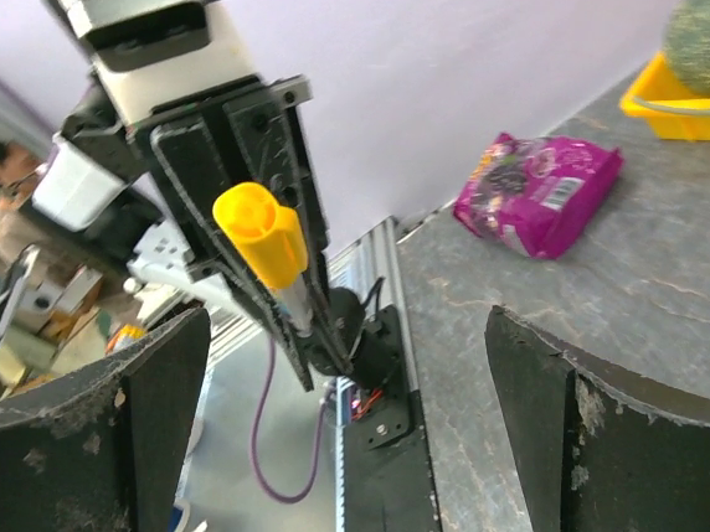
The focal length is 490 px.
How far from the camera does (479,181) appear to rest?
58.3cm

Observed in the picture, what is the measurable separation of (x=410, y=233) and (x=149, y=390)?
2.329 feet

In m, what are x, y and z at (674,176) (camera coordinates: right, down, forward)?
(0.322, -0.090, 0.483)

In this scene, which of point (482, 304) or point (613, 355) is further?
point (482, 304)

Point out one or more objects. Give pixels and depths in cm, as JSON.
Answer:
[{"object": "purple snack bag", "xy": [536, 190], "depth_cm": 52.3}]

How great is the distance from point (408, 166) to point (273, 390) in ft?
1.37

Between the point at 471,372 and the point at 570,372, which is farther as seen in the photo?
the point at 471,372

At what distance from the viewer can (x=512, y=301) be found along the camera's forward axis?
538 millimetres

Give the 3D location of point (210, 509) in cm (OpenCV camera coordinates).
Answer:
(-21.2, 35.6, 70.8)

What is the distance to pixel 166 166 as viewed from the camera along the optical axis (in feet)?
0.64

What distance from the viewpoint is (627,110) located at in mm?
501

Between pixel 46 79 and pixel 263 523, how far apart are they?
69.3cm

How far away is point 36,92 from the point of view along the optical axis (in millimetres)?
711

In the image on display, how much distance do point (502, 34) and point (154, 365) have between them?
27.23 inches

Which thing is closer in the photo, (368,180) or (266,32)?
(266,32)

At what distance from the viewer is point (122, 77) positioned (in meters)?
0.19

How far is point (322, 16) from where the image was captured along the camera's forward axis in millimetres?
636

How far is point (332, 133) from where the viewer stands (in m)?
0.74
